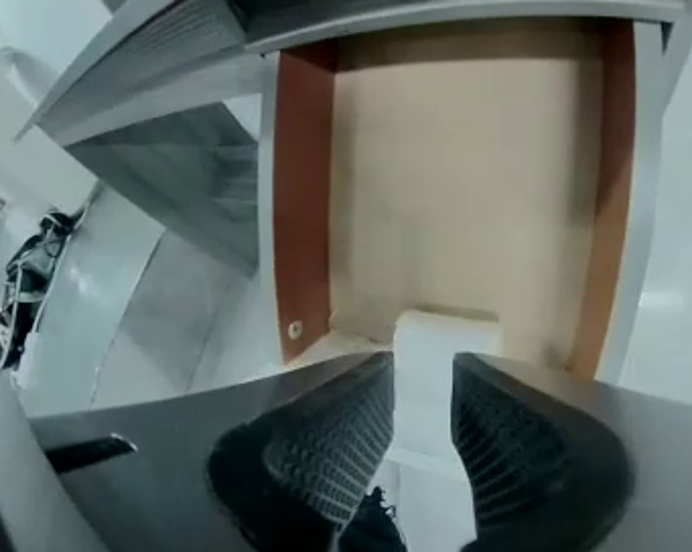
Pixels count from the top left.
Who's closer to the camera, the point at (603, 9) or the point at (362, 57)?
It looks like the point at (603, 9) is nearer.

I want the one farther from the camera, the point at (542, 339) or the point at (358, 317).
The point at (358, 317).

How far apart are the desk drawer at (465, 183) and the point at (542, 339) in real space, point to point?
Just about 10.6 cm.

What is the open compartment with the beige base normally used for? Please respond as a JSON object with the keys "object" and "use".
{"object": "drawer", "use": "storing items"}

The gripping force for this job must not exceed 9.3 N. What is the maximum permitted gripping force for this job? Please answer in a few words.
9.3 N

In this photo, does the desk drawer at (465, 183) lie less than 6 cm from the point the shot was taken from?
no

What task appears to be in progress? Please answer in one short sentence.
The gripper appears to be moving a white object into or out of an open drawer.

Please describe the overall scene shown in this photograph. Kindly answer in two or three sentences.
Two black, ridged gripper fingers are positioned around a plain white object at the bottom of the view. Beyond them is an open drawer with a beige base and reddish-brown sides, which appears otherwise empty. Grey panels and a pale floor surround it, with some dark, tangled items at the far left.

